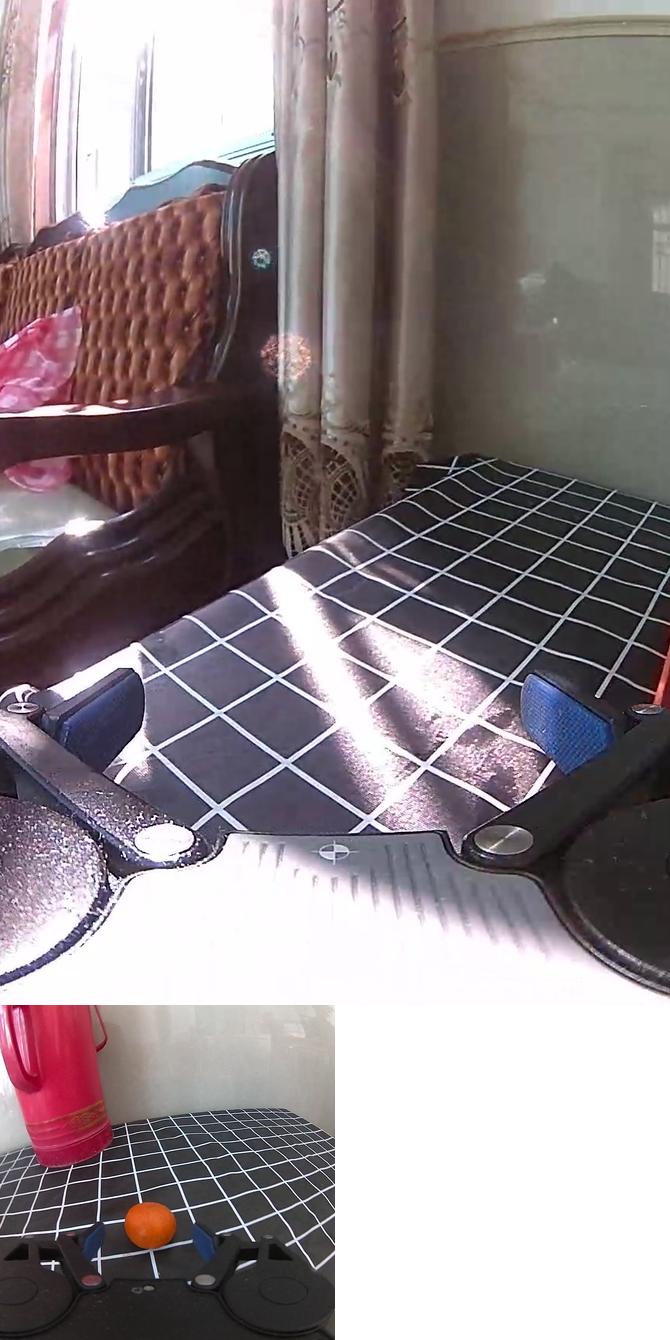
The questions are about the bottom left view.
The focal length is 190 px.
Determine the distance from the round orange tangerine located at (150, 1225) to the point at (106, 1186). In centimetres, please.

10.6 cm

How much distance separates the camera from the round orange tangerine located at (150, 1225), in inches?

5.4 in

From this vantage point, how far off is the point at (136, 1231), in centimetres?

13.7 cm

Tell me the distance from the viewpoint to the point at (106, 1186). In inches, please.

8.7 in

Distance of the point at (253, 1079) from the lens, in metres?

0.416 m

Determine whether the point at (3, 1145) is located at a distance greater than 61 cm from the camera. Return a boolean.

false

